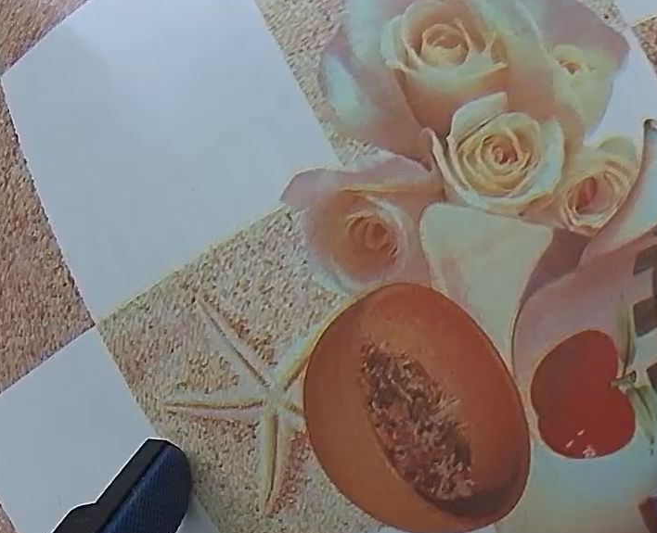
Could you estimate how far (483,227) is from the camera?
0.336 feet

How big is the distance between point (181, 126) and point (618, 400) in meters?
0.103

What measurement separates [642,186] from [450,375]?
5.2 centimetres

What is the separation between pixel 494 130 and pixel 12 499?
148 mm

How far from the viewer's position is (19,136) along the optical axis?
0.389 ft

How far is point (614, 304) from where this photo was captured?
99 millimetres

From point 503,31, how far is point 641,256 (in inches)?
2.01

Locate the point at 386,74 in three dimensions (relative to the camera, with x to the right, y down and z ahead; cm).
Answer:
(1.0, -3.6, 10.4)

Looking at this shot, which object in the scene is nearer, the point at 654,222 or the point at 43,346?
the point at 654,222

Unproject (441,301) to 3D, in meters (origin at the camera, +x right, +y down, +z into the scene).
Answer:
(0.021, 0.007, 0.104)

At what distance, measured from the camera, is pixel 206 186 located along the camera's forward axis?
111 mm

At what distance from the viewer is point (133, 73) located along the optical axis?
0.112m

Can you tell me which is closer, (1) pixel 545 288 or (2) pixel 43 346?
(1) pixel 545 288

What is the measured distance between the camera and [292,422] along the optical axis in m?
0.110

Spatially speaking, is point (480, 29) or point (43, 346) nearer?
point (480, 29)

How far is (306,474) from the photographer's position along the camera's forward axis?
4.35 inches

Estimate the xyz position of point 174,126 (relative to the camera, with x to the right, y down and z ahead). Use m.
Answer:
(-0.032, -0.028, 0.111)

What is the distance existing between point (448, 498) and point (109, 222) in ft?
0.295

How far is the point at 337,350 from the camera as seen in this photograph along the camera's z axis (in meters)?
0.108

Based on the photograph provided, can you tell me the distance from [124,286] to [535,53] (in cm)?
9.4

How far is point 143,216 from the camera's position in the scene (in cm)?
11.3
